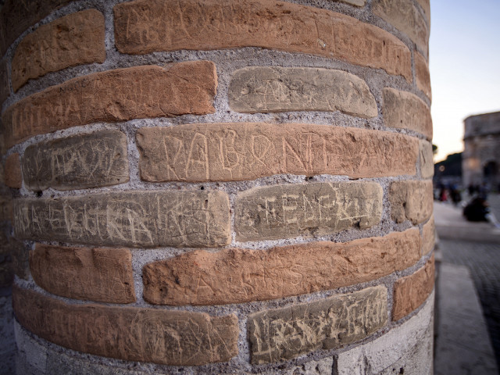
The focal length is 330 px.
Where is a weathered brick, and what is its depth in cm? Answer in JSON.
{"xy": [270, 151], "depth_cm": 29.8}
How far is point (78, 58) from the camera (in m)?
0.317
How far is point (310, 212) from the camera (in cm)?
30.8
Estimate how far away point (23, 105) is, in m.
0.352
